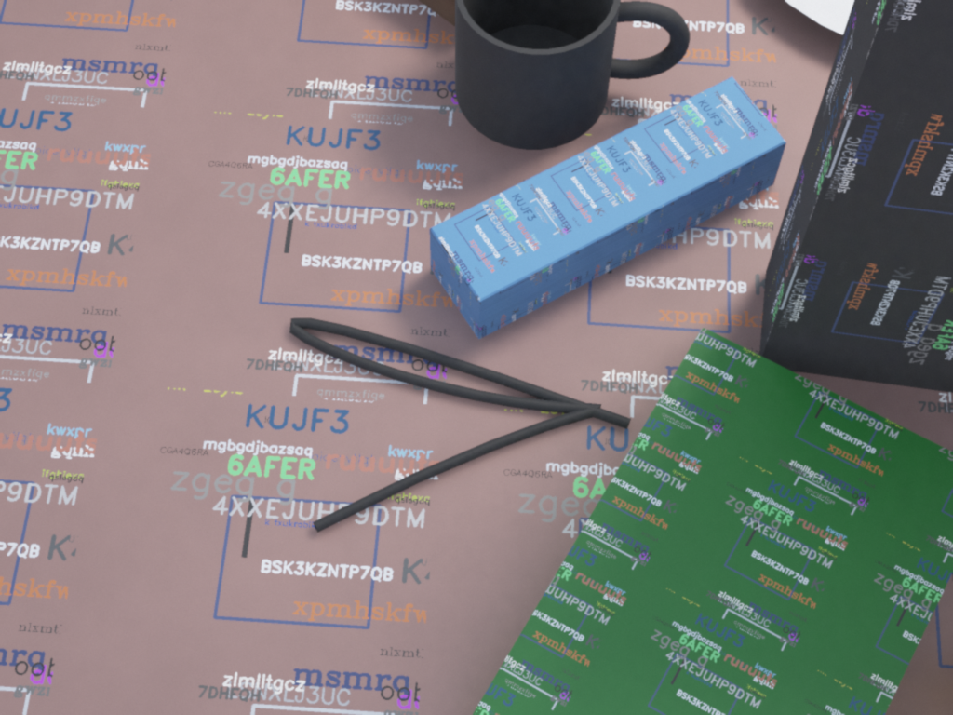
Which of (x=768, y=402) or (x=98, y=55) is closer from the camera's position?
(x=768, y=402)

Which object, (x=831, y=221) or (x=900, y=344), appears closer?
(x=831, y=221)

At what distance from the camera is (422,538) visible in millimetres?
741

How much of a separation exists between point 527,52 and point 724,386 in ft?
0.590

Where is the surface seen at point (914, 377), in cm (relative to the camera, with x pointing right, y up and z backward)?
(20.3, -0.9, -76.8)

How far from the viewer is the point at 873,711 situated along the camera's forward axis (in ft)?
2.215

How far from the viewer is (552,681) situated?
2.230ft

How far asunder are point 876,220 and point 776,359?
0.128m

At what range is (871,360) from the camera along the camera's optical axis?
2.494 ft

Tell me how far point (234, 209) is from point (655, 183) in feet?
0.681

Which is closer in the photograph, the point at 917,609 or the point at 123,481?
the point at 917,609

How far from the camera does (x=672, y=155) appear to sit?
0.791 metres

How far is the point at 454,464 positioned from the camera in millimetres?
753

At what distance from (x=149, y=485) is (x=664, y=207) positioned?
0.271 meters

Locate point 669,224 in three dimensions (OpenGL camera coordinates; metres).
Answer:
(0.093, 0.064, -0.799)

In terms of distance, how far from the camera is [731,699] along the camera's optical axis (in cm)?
67.7

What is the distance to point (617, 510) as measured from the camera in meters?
0.714
